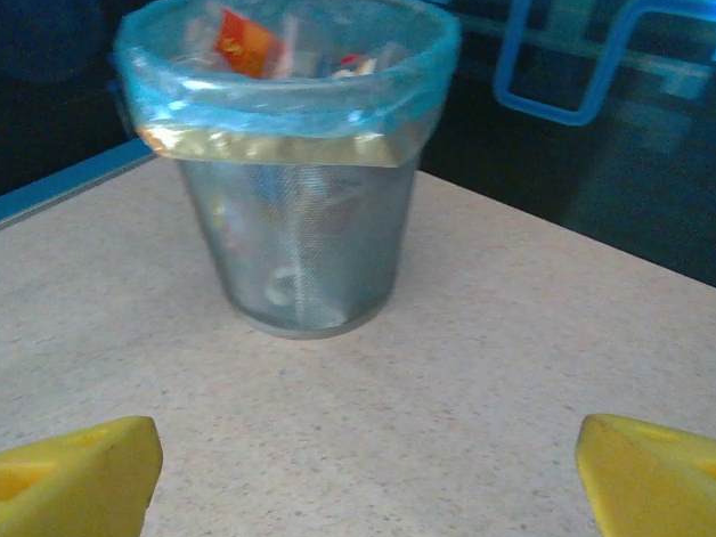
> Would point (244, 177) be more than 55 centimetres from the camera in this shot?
No
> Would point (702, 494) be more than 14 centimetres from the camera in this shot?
No
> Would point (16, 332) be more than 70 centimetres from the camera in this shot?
No
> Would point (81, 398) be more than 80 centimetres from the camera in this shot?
No
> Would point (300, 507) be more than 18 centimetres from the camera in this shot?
Yes
